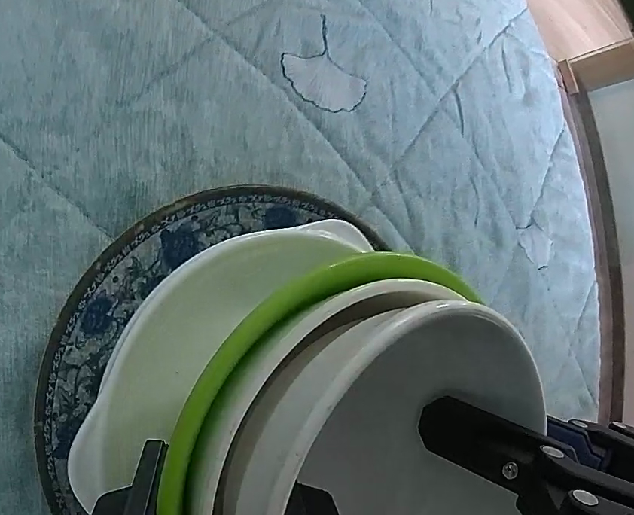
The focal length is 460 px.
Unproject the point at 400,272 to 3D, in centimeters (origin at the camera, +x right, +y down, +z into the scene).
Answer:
(2.2, 0.3, 11.9)

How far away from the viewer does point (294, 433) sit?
8.0cm

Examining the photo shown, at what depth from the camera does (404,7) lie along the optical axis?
0.871 ft

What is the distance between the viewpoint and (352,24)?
0.764 feet

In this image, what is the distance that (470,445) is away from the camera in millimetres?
128

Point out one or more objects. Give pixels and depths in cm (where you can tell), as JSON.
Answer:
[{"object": "white eared bowl", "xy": [172, 351], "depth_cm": 12.3}, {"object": "blue patterned plate", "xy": [82, 336], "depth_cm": 12.8}, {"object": "wooden floor", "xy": [571, 4]}, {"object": "green plate", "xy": [199, 407], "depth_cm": 8.9}]

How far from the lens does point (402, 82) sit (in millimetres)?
246

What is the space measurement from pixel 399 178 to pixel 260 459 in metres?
0.176

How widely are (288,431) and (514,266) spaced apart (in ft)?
0.805

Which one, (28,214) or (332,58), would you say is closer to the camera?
(28,214)

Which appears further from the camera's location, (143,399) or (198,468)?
(143,399)

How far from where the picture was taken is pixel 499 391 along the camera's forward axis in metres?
0.133

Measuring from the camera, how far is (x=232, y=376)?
0.308ft

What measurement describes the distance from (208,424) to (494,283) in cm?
22.3

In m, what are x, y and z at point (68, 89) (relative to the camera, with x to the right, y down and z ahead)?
(-0.087, -0.066, 0.145)

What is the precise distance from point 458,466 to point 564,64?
2130mm

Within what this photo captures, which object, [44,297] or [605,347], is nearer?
[44,297]

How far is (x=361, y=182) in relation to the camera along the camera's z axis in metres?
0.215
